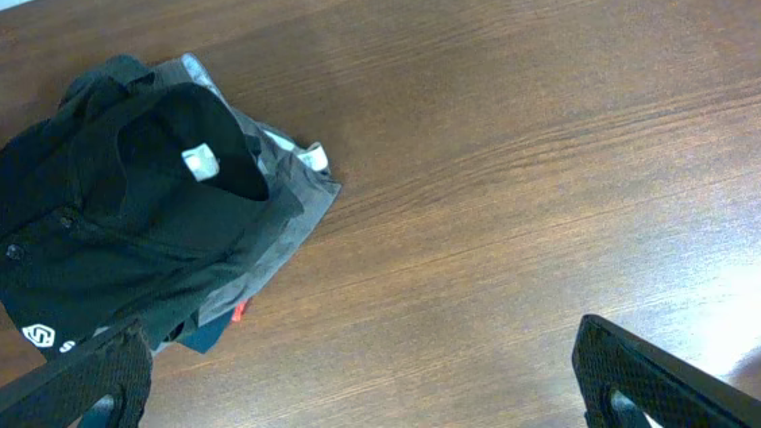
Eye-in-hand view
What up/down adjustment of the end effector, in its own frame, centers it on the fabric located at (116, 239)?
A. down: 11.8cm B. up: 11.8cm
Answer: A
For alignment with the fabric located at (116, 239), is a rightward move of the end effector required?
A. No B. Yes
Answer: A
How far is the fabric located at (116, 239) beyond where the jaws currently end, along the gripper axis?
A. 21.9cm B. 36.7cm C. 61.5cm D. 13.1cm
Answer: A
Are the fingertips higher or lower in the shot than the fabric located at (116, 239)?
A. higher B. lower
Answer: B
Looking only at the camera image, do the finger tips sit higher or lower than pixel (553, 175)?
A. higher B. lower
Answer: B
